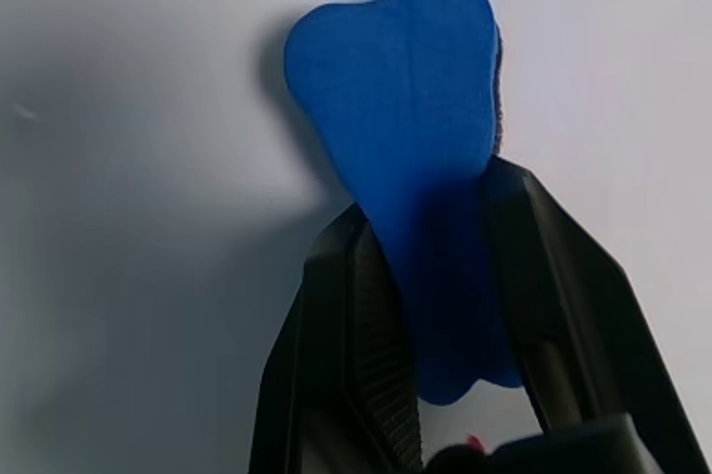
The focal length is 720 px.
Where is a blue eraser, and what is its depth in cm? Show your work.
Position in the image: (390, 75)
Edge pixels: (375, 1), (492, 381)
Size in the image = sqrt((492 - 375)**2 + (381 - 1)**2) = 398 px
True size ~ 7.2 cm
Depth = focal length * true size / size in the image = 720 * 7.2 / 398 = 13.0 cm
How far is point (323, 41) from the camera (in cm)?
13.1
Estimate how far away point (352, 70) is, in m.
0.131
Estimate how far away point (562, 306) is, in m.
0.088
